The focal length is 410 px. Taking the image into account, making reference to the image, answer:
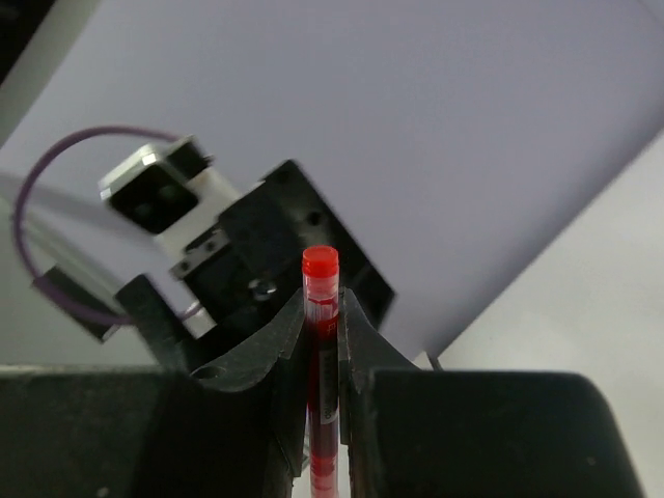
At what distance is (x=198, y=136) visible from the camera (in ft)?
2.367

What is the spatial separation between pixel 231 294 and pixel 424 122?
0.576 m

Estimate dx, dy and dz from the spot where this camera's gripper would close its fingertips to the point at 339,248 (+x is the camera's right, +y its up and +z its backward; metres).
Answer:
(0.005, 0.018, -0.066)

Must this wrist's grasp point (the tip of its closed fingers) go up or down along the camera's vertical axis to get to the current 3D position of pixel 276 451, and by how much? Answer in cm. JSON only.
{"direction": "down", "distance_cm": 1.9}

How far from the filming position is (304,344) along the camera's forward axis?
0.371 ft

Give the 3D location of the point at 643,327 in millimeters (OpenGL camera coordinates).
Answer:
(337, -90, -448)

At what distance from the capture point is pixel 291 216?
0.221 metres

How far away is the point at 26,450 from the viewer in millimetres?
30

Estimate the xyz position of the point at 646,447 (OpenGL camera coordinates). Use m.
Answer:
(0.272, -0.180, -0.359)

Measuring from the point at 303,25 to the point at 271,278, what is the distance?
59.7 cm

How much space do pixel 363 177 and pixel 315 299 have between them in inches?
25.52

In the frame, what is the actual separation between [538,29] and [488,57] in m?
0.098

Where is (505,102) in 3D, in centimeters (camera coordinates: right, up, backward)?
(29.3, 25.6, -72.0)

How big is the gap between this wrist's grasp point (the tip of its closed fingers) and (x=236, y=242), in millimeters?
110

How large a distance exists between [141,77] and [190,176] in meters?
0.577

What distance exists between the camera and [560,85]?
2.349ft

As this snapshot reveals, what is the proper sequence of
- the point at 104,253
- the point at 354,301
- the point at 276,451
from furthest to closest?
1. the point at 104,253
2. the point at 354,301
3. the point at 276,451

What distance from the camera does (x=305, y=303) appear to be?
4.42 inches

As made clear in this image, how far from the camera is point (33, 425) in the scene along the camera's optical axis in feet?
0.102

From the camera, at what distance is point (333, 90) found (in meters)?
0.711

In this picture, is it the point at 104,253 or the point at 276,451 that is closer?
the point at 276,451

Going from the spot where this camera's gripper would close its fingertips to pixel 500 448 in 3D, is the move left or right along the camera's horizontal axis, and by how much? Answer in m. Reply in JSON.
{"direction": "right", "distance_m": 0.018}

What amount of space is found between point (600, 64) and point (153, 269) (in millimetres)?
886

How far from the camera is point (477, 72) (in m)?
0.710

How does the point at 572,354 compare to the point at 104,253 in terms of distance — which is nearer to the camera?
the point at 572,354

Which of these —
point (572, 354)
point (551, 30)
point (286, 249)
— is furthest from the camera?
point (551, 30)
